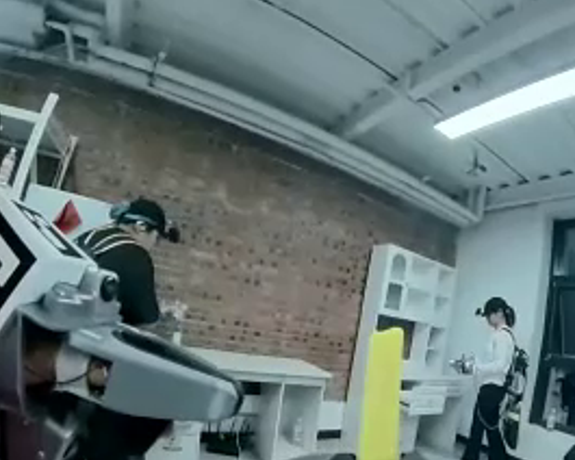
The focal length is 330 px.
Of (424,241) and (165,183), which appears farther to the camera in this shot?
(424,241)

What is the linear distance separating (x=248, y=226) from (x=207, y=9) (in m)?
1.575

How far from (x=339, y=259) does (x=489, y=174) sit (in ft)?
5.948

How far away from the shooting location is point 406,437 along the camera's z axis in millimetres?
2206

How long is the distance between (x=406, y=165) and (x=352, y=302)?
62.50 inches

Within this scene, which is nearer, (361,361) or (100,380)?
(100,380)

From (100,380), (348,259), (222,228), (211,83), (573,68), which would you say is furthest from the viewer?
(348,259)

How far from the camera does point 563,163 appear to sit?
230.8cm

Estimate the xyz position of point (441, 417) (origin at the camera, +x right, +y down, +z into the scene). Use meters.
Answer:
(1.389, 1.758, 2.488)

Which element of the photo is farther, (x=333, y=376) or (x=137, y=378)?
(x=333, y=376)

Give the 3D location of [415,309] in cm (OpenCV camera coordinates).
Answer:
(122.5, 75.4, 292.1)

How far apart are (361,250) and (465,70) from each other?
6.062ft

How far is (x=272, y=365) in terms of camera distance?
2259 mm

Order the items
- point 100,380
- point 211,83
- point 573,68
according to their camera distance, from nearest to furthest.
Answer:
point 100,380 < point 573,68 < point 211,83

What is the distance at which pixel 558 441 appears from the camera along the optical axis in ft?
5.839

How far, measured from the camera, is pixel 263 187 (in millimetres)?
2808

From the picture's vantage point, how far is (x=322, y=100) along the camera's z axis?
276.3 cm

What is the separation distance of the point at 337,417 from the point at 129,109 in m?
3.128

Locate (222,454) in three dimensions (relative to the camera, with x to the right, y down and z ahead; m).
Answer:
(-0.563, 1.604, 2.106)

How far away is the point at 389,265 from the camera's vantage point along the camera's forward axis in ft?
9.158

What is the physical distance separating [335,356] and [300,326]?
0.459 m

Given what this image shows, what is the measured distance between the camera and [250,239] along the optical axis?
2.714 m

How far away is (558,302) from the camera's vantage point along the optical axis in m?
2.438
